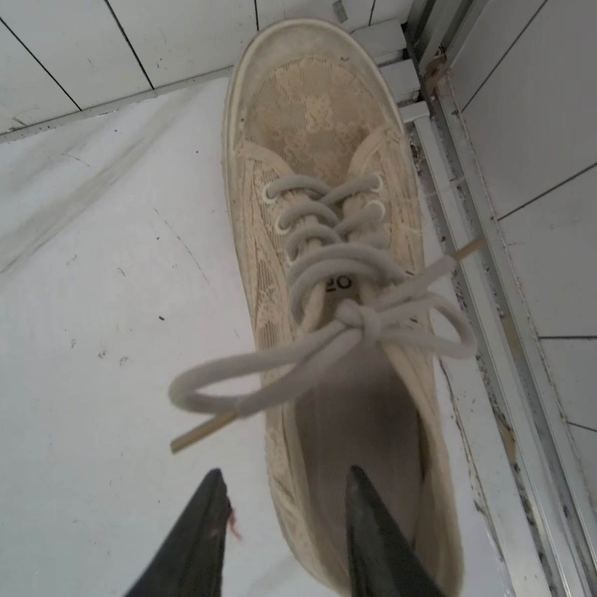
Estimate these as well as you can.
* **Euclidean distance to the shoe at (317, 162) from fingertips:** 12 centimetres
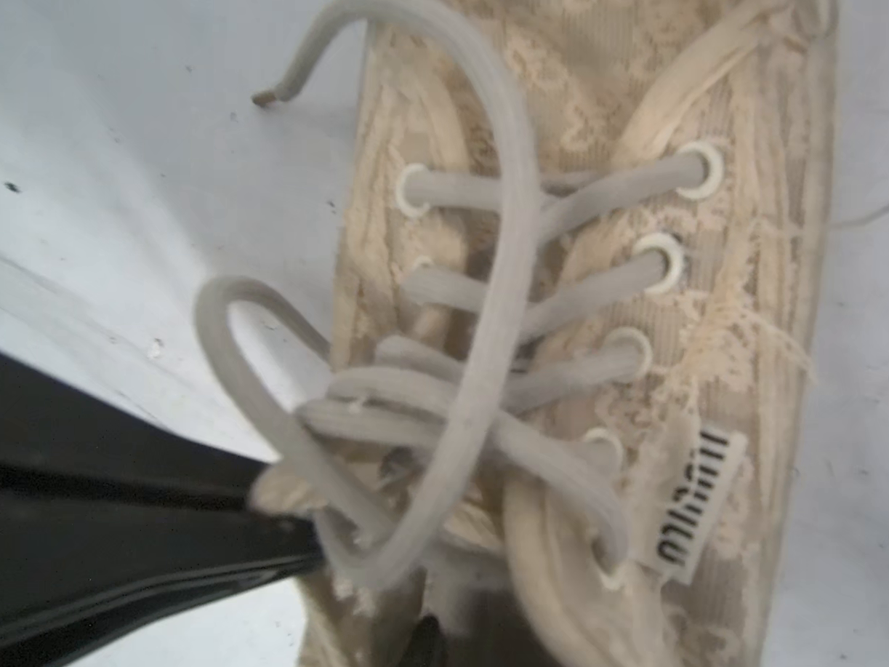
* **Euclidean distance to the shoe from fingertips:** 8 centimetres
